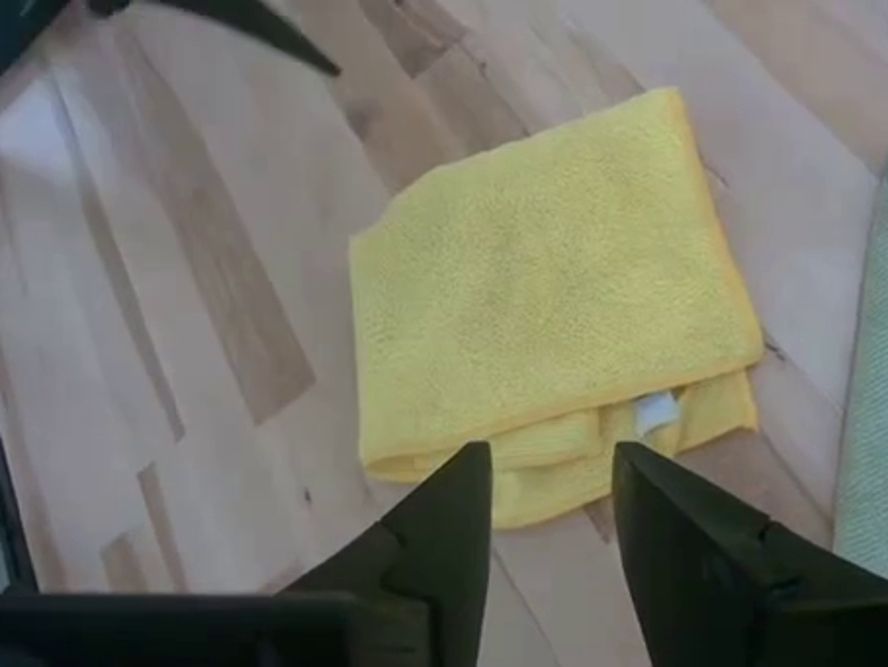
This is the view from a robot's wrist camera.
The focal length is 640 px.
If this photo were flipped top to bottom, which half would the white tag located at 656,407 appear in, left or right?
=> right
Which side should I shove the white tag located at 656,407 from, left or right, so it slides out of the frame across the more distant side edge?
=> right
